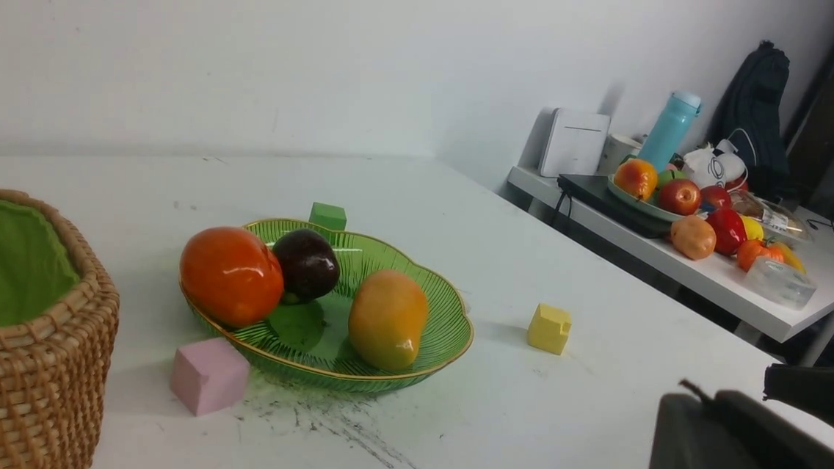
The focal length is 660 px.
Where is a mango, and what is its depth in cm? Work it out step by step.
Pixel: (388, 314)
Endpoints: (374, 366), (400, 272)
Size in pixels = sqrt((400 - 374)^2 + (366 - 272)^2) = 98 px
Actual size ≈ 8.2 cm
Depth = focal length * actual size / size in pixels = 660 * 8.2 / 98 = 55.2 cm
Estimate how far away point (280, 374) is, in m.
0.474
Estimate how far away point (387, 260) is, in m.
0.640
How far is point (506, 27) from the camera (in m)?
1.153
